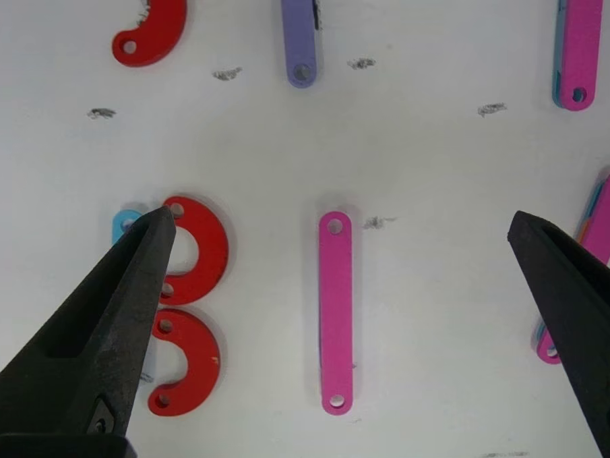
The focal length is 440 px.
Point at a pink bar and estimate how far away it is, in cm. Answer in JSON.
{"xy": [336, 241], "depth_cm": 26.5}
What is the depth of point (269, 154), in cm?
26.9
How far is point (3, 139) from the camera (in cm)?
26.4
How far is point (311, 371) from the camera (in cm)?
28.7
